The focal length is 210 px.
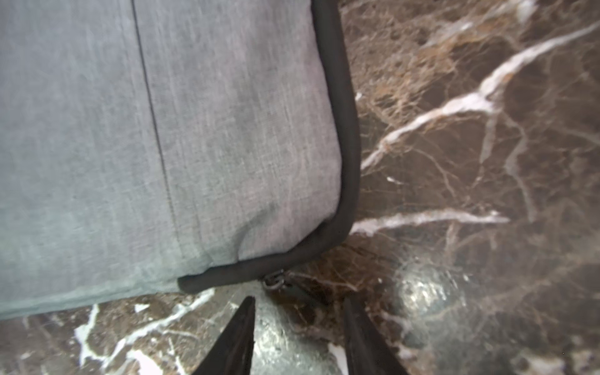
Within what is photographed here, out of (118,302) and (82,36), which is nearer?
(82,36)

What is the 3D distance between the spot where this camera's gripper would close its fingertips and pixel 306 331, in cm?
1.7

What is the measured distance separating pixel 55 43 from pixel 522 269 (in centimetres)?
23.0

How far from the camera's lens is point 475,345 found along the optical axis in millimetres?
88

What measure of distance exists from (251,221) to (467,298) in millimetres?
98

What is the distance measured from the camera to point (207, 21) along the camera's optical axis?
0.298ft

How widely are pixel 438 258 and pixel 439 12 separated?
101mm

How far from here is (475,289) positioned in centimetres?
8.8

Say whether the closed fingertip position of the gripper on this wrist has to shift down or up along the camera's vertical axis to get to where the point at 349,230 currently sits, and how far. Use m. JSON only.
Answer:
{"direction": "up", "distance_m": 0.033}

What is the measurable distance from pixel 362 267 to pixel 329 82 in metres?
0.080

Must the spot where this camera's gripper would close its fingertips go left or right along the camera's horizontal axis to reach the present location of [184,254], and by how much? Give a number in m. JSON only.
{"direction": "left", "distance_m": 0.054}

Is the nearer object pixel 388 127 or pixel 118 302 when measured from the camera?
pixel 388 127

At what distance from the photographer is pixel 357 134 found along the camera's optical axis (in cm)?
9.3

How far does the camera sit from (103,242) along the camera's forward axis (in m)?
0.103

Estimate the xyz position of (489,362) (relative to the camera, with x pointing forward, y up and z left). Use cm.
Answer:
(8.6, -6.7, -7.9)

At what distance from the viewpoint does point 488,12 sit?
8.9cm

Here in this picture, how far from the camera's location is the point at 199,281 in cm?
10.3

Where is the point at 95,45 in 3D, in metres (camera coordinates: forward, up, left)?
(0.098, 0.062, 0.094)

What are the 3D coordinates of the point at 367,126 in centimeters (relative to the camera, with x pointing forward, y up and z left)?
(9.9, 2.7, -3.3)

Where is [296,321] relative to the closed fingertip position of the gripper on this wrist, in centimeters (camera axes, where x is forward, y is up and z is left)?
(0.9, -1.1, 0.1)

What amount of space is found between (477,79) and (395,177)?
0.051 meters

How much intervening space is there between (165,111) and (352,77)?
0.087 m

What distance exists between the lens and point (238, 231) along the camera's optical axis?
0.316 ft

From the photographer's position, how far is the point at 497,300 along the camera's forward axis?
0.086 meters

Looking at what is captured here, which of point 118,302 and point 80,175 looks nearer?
point 80,175
